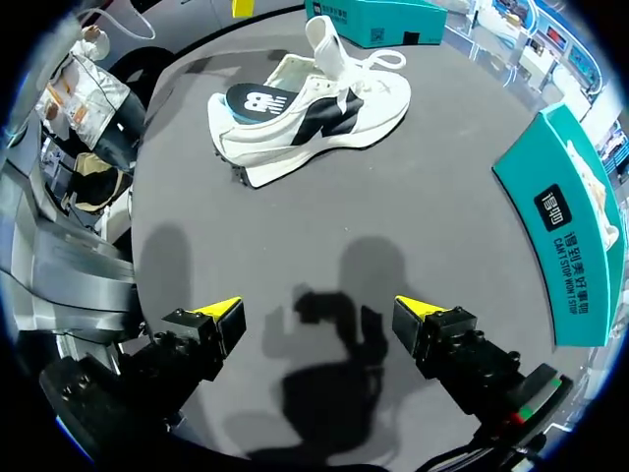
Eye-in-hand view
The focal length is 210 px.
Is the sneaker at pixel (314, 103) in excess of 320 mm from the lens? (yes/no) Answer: No.
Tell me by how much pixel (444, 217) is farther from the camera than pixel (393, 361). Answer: 43 mm.
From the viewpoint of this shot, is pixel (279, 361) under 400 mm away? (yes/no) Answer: Yes.
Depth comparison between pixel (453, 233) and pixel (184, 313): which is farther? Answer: Pixel (453, 233).
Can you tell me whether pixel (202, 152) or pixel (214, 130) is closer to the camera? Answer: Pixel (214, 130).
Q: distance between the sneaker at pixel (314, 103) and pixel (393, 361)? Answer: 290 mm.
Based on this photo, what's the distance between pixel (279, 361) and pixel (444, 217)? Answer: 262 mm.
